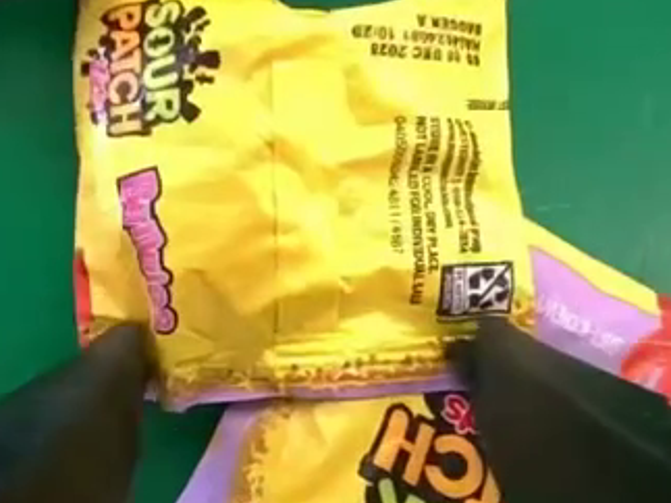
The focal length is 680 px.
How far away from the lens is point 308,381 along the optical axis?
0.340ft

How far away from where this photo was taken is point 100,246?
10.2 cm

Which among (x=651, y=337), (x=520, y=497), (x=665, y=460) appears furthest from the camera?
(x=651, y=337)

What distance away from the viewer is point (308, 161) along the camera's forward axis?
0.102 meters

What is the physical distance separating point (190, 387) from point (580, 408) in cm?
5.5

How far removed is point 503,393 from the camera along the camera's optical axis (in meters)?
0.095

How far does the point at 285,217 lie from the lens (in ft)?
0.328

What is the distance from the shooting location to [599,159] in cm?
12.8

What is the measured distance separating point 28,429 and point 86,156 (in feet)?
0.170

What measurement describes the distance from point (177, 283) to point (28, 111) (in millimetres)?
44

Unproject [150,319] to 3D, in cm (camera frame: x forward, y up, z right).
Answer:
(10.0, -1.0, -2.8)

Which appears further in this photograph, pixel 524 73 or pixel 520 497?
pixel 524 73

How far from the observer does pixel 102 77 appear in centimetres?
10.3

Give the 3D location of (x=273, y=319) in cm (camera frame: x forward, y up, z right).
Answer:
(10.1, -1.0, -1.0)

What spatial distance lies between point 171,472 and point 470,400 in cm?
5.1

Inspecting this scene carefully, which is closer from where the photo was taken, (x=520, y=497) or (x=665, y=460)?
(x=665, y=460)

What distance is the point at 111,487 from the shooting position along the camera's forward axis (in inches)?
3.21

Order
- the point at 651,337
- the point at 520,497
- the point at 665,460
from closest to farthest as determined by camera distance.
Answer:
the point at 665,460 → the point at 520,497 → the point at 651,337

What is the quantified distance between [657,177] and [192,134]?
0.086 m

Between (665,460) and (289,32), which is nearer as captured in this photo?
(665,460)

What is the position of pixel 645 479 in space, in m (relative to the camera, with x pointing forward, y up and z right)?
(0.069, -0.022, 0.029)

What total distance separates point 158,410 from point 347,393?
33 millimetres

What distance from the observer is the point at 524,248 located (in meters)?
0.116
